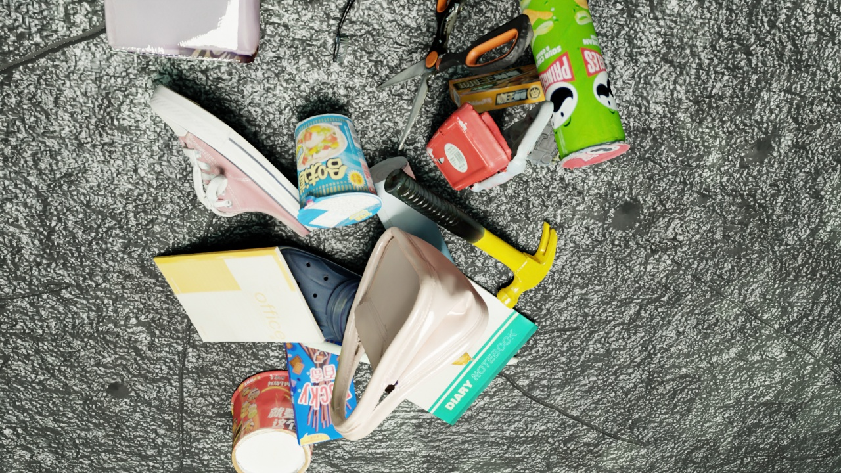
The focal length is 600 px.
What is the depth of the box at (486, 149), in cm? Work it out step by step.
Opposite edges: (426, 146), (535, 145)
Actual size across the view ≈ 12.1 cm
Size in pixels = √((535 - 426)² + (146 - 145)²) = 109 px
Depth = focal length · actual size / size in pixels = 600 · 12.1 / 109 = 66.6 cm
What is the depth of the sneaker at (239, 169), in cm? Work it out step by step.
Opposite edges: (153, 92), (307, 234)
Actual size across the view ≈ 24.4 cm
Size in pixels = √((307 - 153)² + (234 - 92)²) = 209 px
Depth = focal length · actual size / size in pixels = 600 · 24.4 / 209 = 70.0 cm
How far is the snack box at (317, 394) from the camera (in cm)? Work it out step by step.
Opposite edges: (299, 343), (314, 443)
Actual size across the view ≈ 14.0 cm
Size in pixels = √((314 - 299)² + (443 - 343)²) = 101 px
Depth = focal length · actual size / size in pixels = 600 · 14.0 / 101 = 83.2 cm
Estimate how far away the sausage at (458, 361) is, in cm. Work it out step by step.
Opposite edges: (360, 361), (472, 359)
Actual size across the view ≈ 16.1 cm
Size in pixels = √((472 - 360)² + (361 - 359)²) = 112 px
Depth = focal length · actual size / size in pixels = 600 · 16.1 / 112 = 86.2 cm
